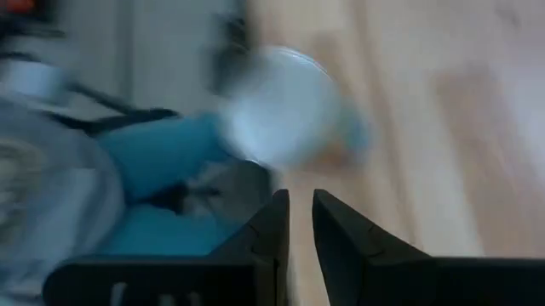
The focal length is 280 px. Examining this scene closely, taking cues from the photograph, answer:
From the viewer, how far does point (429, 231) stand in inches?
7.64

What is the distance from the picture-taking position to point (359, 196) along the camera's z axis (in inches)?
8.70

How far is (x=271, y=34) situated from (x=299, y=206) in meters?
0.182

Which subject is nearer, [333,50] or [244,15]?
[333,50]

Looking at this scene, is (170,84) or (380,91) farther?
(170,84)

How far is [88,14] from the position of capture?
5.282ft

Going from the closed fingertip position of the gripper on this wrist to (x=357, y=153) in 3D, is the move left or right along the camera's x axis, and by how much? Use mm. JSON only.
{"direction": "right", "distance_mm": 56}

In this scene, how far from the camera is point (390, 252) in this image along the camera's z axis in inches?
2.39

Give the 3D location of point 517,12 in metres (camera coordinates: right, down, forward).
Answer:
(0.169, -0.101, 0.192)

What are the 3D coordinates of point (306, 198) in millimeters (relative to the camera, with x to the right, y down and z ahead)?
(26, 37, 242)

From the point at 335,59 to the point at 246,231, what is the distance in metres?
0.220

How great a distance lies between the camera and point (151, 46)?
1.287m

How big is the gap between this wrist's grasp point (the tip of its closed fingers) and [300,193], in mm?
137

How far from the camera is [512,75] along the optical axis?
7.37 inches

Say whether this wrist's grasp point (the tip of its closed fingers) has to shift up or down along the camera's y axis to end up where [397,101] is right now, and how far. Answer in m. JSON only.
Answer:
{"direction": "up", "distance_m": 0.062}

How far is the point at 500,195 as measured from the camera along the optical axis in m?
0.179

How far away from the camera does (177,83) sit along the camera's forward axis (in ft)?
3.805

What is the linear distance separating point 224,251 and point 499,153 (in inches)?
7.99

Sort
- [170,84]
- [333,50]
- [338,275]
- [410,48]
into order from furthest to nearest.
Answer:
[170,84] → [333,50] → [410,48] → [338,275]

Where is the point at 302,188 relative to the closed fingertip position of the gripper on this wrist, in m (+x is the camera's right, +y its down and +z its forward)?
(0.013, 0.010, 0.136)

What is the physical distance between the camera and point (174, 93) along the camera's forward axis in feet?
3.792

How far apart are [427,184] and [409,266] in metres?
0.180

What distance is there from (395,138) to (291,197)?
10.0 cm

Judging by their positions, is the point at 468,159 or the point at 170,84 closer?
the point at 468,159

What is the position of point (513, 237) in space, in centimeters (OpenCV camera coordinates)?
(14.9, 5.1, 17.2)

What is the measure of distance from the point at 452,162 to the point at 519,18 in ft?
0.362

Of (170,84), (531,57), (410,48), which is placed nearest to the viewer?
(531,57)
